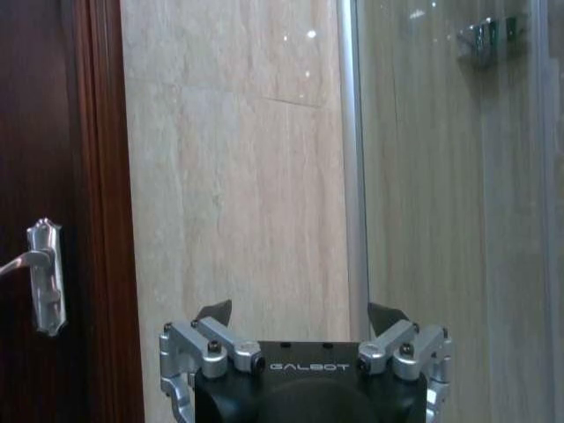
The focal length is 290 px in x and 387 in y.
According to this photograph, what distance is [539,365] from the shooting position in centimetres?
45.5

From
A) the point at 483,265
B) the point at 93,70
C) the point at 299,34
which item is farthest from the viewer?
the point at 299,34

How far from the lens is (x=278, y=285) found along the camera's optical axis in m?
0.62

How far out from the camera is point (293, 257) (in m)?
0.64

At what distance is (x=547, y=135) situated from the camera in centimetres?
44.2

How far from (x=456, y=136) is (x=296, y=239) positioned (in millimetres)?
357

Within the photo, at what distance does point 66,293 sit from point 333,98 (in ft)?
2.11

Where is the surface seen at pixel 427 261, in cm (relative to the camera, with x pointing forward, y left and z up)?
(59.8, -29.6, -7.0)

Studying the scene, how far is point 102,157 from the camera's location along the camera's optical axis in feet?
1.43

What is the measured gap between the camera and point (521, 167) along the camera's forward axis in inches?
18.50

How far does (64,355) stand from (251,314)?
0.33 meters

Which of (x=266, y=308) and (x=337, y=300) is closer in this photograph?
(x=266, y=308)

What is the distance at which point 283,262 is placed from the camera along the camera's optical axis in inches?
24.80

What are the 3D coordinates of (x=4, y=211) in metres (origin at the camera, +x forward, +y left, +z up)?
(0.456, 0.450, 0.006)

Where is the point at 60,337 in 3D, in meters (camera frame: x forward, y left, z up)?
(0.487, 0.387, -0.155)

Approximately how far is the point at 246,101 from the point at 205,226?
0.21 m

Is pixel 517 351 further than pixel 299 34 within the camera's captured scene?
No

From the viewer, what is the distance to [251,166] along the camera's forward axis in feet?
1.94

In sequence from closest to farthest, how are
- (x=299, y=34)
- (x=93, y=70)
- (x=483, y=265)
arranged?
1. (x=93, y=70)
2. (x=483, y=265)
3. (x=299, y=34)

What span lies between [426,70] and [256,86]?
1.171ft

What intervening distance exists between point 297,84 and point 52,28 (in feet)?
1.51

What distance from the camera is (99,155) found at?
0.44 metres
